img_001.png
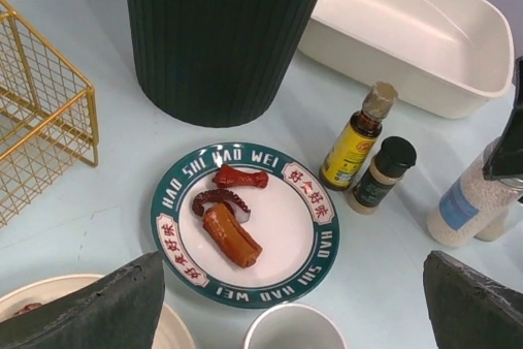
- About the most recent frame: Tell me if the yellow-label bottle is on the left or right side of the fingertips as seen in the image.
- Right.
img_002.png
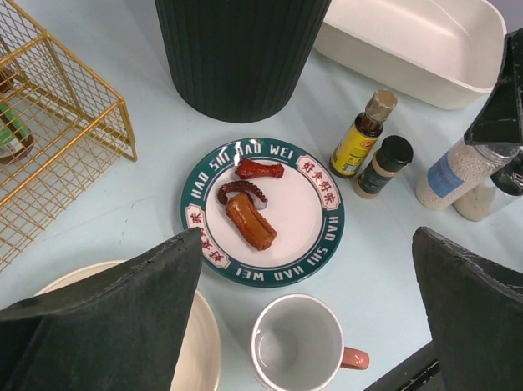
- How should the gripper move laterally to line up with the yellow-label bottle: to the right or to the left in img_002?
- Right.
